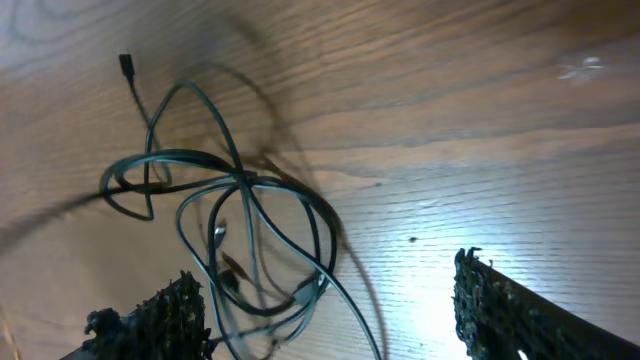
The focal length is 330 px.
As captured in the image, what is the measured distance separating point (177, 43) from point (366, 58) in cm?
17.2

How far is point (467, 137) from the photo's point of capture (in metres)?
0.185

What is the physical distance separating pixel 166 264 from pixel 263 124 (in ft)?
0.729

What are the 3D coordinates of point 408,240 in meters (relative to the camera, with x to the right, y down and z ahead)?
(0.061, 0.042, 0.218)

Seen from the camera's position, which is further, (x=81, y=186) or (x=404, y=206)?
(x=81, y=186)

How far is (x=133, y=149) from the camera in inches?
13.50

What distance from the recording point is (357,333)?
0.847ft

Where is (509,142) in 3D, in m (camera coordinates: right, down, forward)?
(0.105, -0.020, 0.176)

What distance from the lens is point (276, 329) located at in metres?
0.303

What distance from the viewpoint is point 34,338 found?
2.217 feet

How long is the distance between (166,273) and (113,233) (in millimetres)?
100

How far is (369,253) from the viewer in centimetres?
23.5

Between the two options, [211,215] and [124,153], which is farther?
[124,153]

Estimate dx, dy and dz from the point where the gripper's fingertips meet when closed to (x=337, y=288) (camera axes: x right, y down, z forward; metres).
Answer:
(0.016, 0.050, 0.155)

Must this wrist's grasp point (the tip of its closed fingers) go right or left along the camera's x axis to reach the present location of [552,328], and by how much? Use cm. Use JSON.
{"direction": "right", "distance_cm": 4.3}

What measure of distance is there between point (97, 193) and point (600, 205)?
483 mm

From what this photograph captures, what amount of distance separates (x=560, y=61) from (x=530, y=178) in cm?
6.0

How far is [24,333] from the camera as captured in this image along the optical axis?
700 millimetres

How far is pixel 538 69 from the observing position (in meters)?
0.162

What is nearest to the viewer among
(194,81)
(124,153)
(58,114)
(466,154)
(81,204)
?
(466,154)

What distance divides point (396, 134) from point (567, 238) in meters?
0.109

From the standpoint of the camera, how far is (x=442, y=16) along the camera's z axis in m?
0.177

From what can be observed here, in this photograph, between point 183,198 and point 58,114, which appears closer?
point 183,198

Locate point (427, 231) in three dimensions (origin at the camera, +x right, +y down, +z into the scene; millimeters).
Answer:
(72, 34, 210)

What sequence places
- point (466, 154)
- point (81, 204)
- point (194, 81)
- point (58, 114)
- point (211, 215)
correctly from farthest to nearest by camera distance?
point (81, 204) > point (58, 114) > point (211, 215) > point (194, 81) > point (466, 154)

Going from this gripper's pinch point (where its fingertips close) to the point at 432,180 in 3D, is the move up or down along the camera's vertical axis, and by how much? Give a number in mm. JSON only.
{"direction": "up", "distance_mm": 34}

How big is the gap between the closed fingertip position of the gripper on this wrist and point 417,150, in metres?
0.133
